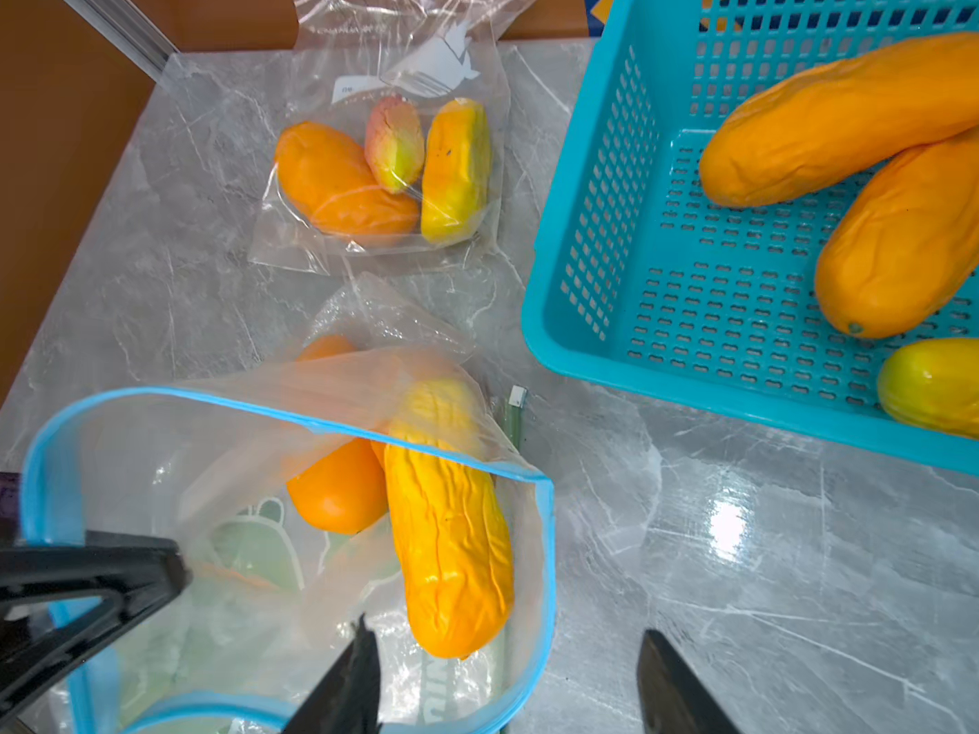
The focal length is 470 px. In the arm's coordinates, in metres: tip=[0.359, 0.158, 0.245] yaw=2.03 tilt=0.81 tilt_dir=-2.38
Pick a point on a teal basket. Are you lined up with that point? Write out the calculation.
Teal basket: at (585, 221)
Going straight down, the gripper lands at: (614, 581)
Error right in the image ≈ 0.002 m
Error up in the image ≈ 0.195 m
Image right, in the arm's axes = (cos(yaw), sin(yaw)) = (cos(2.03), sin(2.03)) = (-0.443, 0.896)
Image up, in the arm's axes = (-sin(yaw), cos(yaw)) = (-0.896, -0.443)
Move = error right * image right + error up * image up = 0.002 * (-0.443, 0.896) + 0.195 * (-0.896, -0.443) = (-0.176, -0.085) m
New position = tip + move = (0.359, 0.158) + (-0.176, -0.085) = (0.183, 0.073) m
Distance to move = sqrt((-0.176)^2 + (-0.085)^2) = 0.195 m
Lined up (within 0.02 m)? 0.195 >= 0.02, so no
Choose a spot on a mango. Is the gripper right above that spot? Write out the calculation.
Mango: at (447, 532)
Going straight down, the gripper lands at: (614, 581)
Error right in the image ≈ -0.056 m
Error up in the image ≈ 0.026 m
Image right, in the arm's axes = (cos(yaw), sin(yaw)) = (cos(2.03), sin(2.03)) = (-0.443, 0.896)
Image up, in the arm's axes = (-sin(yaw), cos(yaw)) = (-0.896, -0.443)
Move = error right * image right + error up * image up = -0.056 * (-0.443, 0.896) + 0.026 * (-0.896, -0.443) = (0.002, -0.062) m
New position = tip + move = (0.359, 0.158) + (0.002, -0.062) = (0.361, 0.096) m
Distance to move = sqrt(0.002^2 + (-0.062)^2) = 0.062 m
Lined up (within 0.02 m)? 0.062 >= 0.02, so no
